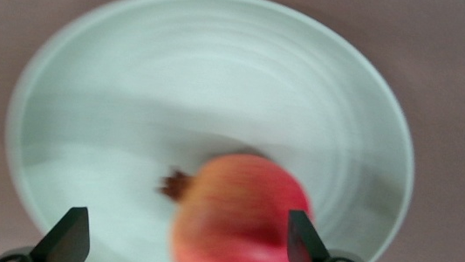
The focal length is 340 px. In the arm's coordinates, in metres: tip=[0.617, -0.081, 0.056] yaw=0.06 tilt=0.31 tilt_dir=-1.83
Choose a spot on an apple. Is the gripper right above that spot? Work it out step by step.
Apple: pixel (236, 233)
Spot straight below the gripper: (191, 216)
Gap right in the image ~ 0.022 m
Gap up in the image ~ 0.003 m
Image right, in the arm's axes = (cos(yaw), sin(yaw)) = (cos(0.06), sin(0.06)) = (0.998, 0.060)
Image up, in the arm's axes = (-sin(yaw), cos(yaw)) = (-0.060, 0.998)
Move = gap right * image right + gap up * image up = 0.022 * (0.998, 0.060) + 0.003 * (-0.060, 0.998) = (0.022, 0.004) m
Goal = tip + move = (0.617, -0.081) + (0.022, 0.004) = (0.639, -0.077) m
Distance to move = sqrt(0.022**2 + 0.004**2) = 0.022 m
Lined up (within 0.02 m)? 0.022 >= 0.02, so no
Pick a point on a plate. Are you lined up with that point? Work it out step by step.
Plate: pixel (151, 76)
Spot straight below the gripper: (191, 216)
Gap right in the image ~ -0.028 m
Gap up in the image ~ 0.053 m
Image right, in the arm's axes = (cos(yaw), sin(yaw)) = (cos(0.06), sin(0.06)) = (0.998, 0.060)
Image up, in the arm's axes = (-sin(yaw), cos(yaw)) = (-0.060, 0.998)
Move = gap right * image right + gap up * image up = -0.028 * (0.998, 0.060) + 0.053 * (-0.060, 0.998) = (-0.031, 0.051) m
Goal = tip + move = (0.617, -0.081) + (-0.031, 0.051) = (0.586, -0.030) m
Distance to move = sqrt((-0.031)**2 + 0.051**2) = 0.060 m
Lined up (within 0.02 m)? 0.060 >= 0.02, so no
